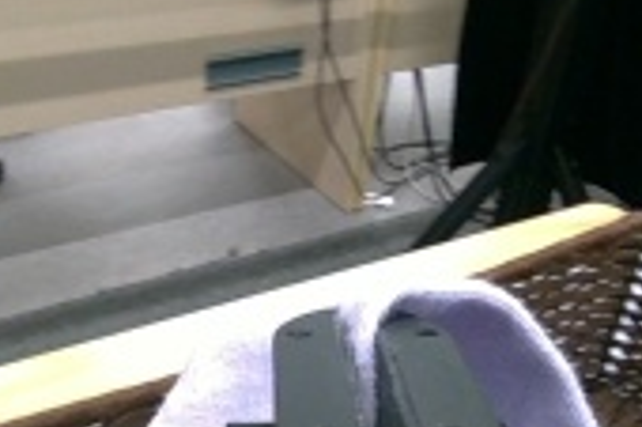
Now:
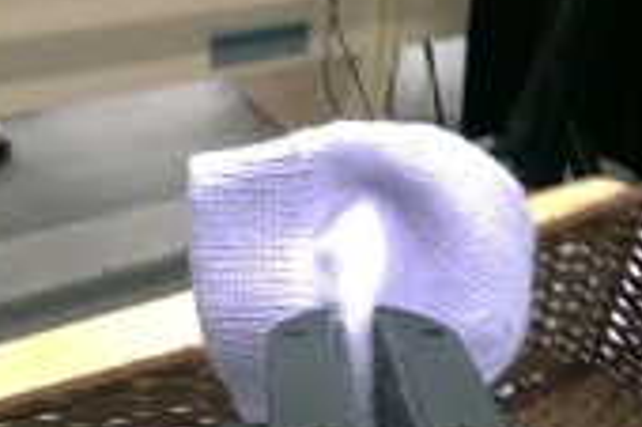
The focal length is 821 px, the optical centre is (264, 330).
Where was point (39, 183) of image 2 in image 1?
[32, 203]
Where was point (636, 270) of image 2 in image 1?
[639, 290]
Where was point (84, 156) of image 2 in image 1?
[77, 177]
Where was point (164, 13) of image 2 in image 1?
[160, 37]
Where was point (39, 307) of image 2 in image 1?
[34, 327]
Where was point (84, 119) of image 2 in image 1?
[77, 140]
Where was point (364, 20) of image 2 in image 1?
[356, 46]
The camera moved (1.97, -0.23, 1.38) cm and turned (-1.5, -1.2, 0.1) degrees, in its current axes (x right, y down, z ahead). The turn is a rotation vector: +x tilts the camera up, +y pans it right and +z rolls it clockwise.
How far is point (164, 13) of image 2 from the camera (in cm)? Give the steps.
In image 1: (160, 37)
Lens distortion: small
With the camera's turn undone = (160, 37) rotated by (1.5, 1.2, -0.1) degrees = (176, 13)
Parallax in x = 176 - 164 = 12 px
Pixels from centre = 176 - 264 = -88 px
Depth = (focal length * move right - pixels from centre * move ahead) / parallax = (821 * 1.97 - (-88) * 1.38) / 12 = (1617.37 - (-121.44)) / 12 = 1738.81 / 12 = 144.9 cm
